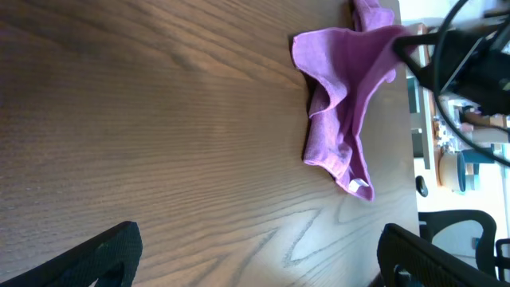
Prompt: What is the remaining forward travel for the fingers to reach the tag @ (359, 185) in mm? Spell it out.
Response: Three hundred fifteen millimetres.

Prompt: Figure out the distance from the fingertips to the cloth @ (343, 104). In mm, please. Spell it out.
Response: Three hundred seventy-six millimetres.

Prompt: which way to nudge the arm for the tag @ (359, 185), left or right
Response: Right.

